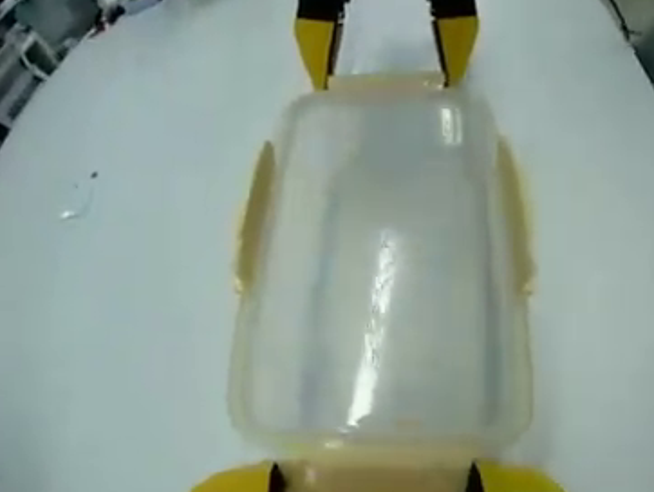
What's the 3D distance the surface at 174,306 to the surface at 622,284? Around 0.305 m
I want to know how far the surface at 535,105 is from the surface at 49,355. Around 0.487 m
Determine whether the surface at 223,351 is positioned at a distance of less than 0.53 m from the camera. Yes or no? Yes
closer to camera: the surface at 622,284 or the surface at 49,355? The surface at 622,284
